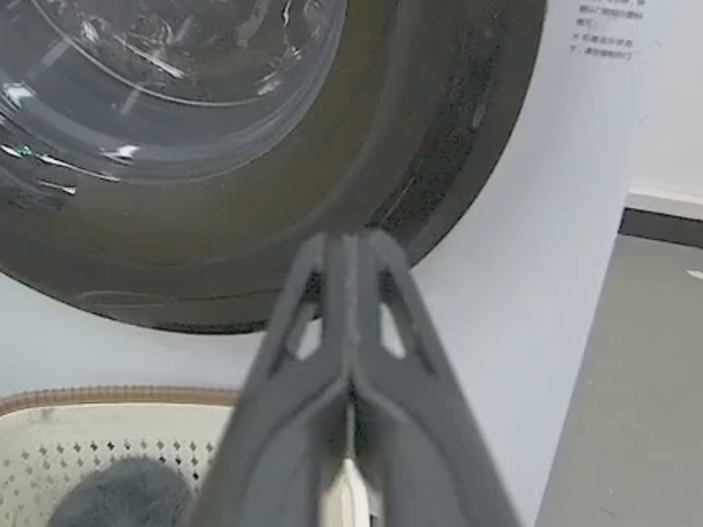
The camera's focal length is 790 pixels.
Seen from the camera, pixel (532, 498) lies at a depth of 59.2 centimeters.
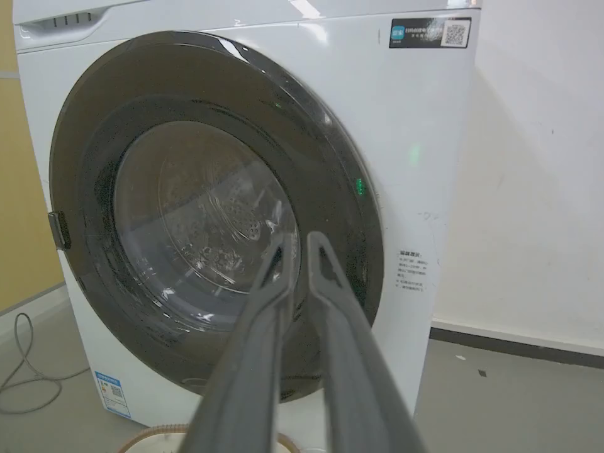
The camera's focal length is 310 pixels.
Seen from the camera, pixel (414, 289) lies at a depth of 35.0 centimeters.
